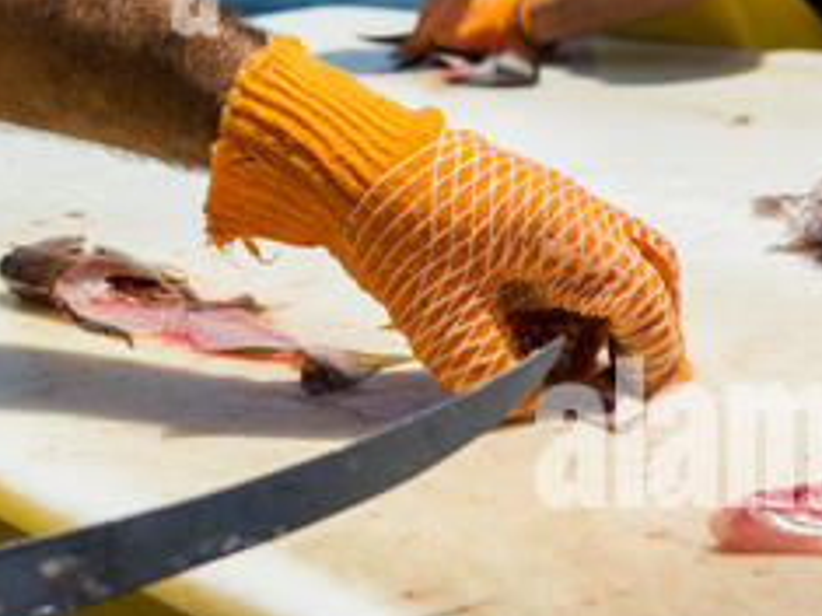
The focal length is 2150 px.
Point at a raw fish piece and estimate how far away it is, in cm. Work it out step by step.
Pixel: (169, 309)
Endpoints: (5, 257), (407, 358)
Size in the image = √((407 - 5)² + (358 - 257)²) = 414 px
Real size ≈ 18.8 cm
Depth = focal length · real size / size in the image = 2150 · 18.8 / 414 = 97.6 cm
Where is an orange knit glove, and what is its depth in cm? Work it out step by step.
Pixel: (442, 225)
Endpoints: (222, 117), (683, 351)
Size in the image = √((683 - 222)² + (351 - 117)²) = 517 px
Real size ≈ 20.4 cm
Depth = focal length · real size / size in the image = 2150 · 20.4 / 517 = 84.8 cm
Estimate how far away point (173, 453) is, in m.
0.84
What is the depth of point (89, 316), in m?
0.96
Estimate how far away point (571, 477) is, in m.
0.82
